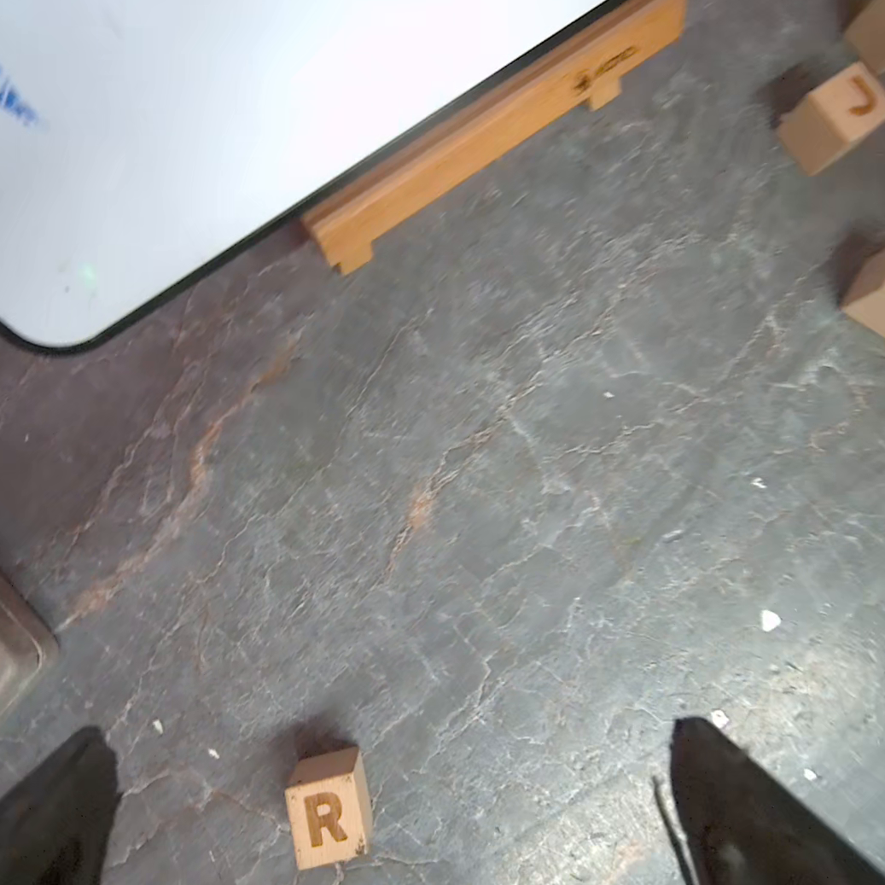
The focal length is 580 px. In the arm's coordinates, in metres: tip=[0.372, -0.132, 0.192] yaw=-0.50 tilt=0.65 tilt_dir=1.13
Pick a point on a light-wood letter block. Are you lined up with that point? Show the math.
Light-wood letter block: at (327, 794)
Going straight down, the gripper lands at: (411, 612)
Gap right in the image: about -0.035 m
Gap up in the image: about -0.063 m
Image right, in the arm's axes = (cos(yaw), sin(yaw)) = (cos(-0.50), sin(-0.50)) = (0.878, -0.479)
Image up, in the arm's axes = (-sin(yaw), cos(yaw)) = (0.479, 0.878)
Move = gap right * image right + gap up * image up = -0.035 * (0.878, -0.479) + (-0.063) * (0.479, 0.878) = (-0.061, -0.039) m
New position = tip + move = (0.372, -0.132) + (-0.061, -0.039) = (0.311, -0.171) m
Distance to move = sqrt((-0.061)^2 + (-0.039)^2) = 0.072 m
Lined up (within 0.02 m)? 0.072 >= 0.02, so no
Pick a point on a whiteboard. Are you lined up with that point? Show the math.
Whiteboard: at (71, 93)
Going straight down, the gripper lands at: (411, 612)
Gap right in the image: about -0.104 m
Gap up in the image: about 0.163 m
Image right, in the arm's axes = (cos(yaw), sin(yaw)) = (cos(-0.50), sin(-0.50)) = (0.878, -0.479)
Image up, in the arm's axes = (-sin(yaw), cos(yaw)) = (0.479, 0.878)
Move = gap right * image right + gap up * image up = -0.104 * (0.878, -0.479) + 0.163 * (0.479, 0.878) = (-0.013, 0.193) m
New position = tip + move = (0.372, -0.132) + (-0.013, 0.193) = (0.359, 0.061) m
Distance to move = sqrt((-0.013)^2 + 0.193^2) = 0.193 m
Lined up (within 0.02 m)? 0.193 >= 0.02, so no
